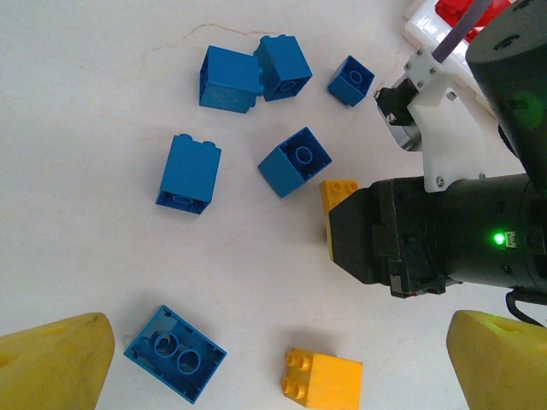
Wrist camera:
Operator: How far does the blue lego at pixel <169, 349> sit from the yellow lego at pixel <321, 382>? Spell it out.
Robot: Nine centimetres
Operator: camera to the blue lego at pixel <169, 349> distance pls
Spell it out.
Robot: Nineteen centimetres
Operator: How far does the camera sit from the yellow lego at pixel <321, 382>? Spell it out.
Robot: Twenty-one centimetres
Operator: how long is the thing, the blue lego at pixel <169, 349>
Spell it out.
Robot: Five centimetres
